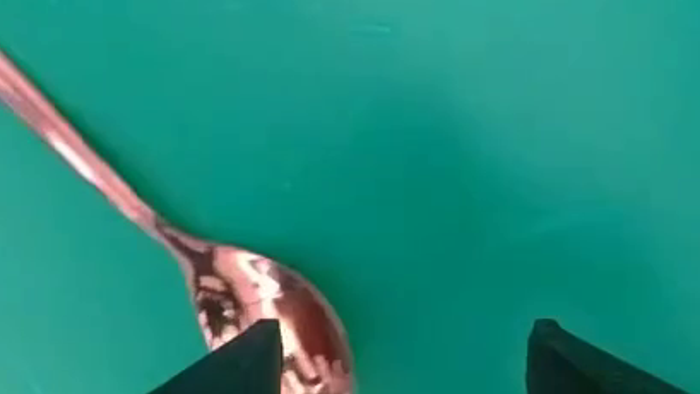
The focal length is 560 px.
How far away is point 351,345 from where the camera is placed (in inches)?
5.48

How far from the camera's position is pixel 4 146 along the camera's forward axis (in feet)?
0.483

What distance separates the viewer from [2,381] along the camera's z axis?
0.154m

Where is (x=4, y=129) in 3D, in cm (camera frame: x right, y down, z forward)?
(-9.1, -1.8, 14.7)

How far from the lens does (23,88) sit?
0.143m

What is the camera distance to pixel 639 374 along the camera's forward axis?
0.080 metres

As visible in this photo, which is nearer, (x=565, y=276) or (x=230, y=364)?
(x=230, y=364)

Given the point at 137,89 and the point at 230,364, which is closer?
the point at 230,364

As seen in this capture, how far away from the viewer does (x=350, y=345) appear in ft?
0.456

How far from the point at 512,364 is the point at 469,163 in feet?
0.166

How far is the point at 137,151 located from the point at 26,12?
0.146ft

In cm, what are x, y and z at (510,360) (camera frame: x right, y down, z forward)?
(4.0, 4.1, 13.4)

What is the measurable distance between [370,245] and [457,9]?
0.058 metres

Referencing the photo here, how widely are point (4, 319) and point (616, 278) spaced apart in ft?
0.533

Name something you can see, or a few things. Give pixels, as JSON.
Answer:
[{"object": "spoon", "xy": [255, 312]}]

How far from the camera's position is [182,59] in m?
0.139

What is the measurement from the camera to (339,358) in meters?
0.132
